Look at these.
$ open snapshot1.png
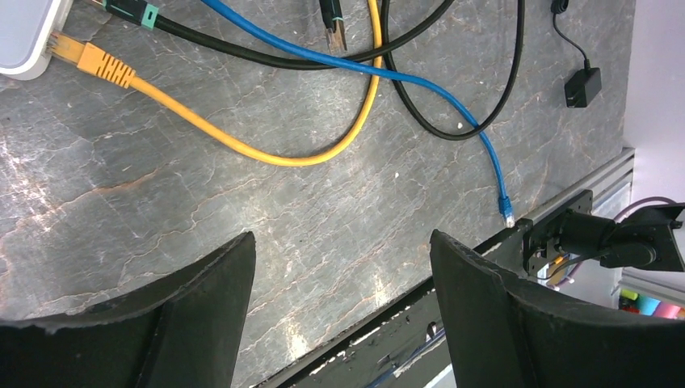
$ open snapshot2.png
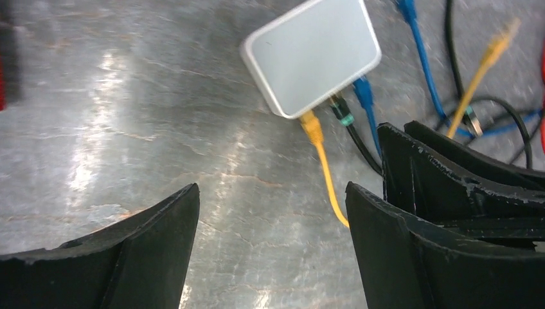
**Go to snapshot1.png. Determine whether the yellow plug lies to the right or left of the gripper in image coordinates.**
left

